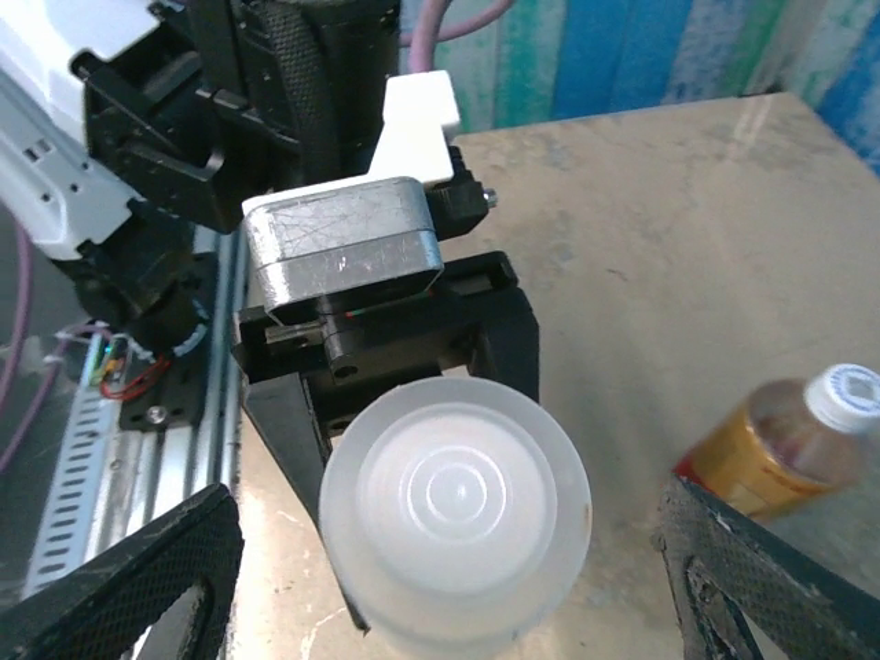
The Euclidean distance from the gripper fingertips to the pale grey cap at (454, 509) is 1.6 cm.
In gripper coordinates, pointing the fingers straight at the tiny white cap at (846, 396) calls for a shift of 18.9 cm right and 7.3 cm down.
